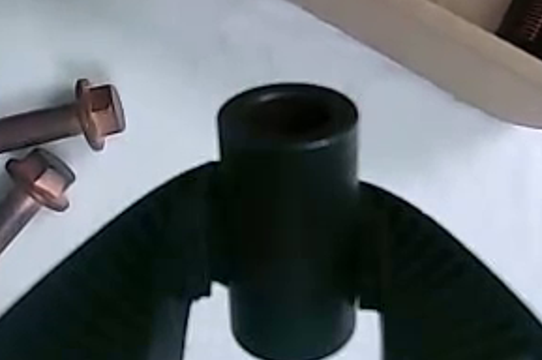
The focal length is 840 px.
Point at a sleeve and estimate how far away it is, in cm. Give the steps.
Position in the image: (287, 257)
Edge pixels: (232, 225), (357, 222)
Apparent size = √((357 - 232)² + (225 - 222)²) = 125 px
Real size ≈ 1.9 cm
Depth = focal length × real size / apparent size = 840 × 1.9 / 125 = 12.8 cm
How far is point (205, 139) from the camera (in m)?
0.248
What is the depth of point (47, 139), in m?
0.233
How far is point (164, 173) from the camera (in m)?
0.246
